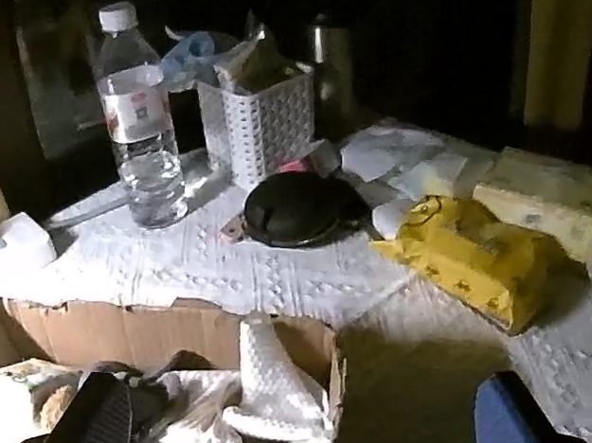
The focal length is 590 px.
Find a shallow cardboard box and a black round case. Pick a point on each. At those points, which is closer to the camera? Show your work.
Shallow cardboard box: at (113, 328), depth ≈ 40.1 cm
Black round case: at (297, 210), depth ≈ 52.8 cm
Depths: 40.1 < 52.8
Closer: shallow cardboard box
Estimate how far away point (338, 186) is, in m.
0.593
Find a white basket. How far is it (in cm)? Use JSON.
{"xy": [264, 125], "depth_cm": 58.7}
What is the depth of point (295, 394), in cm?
37.0
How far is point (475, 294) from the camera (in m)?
0.449
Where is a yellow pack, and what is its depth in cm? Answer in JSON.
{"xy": [468, 257], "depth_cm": 44.7}
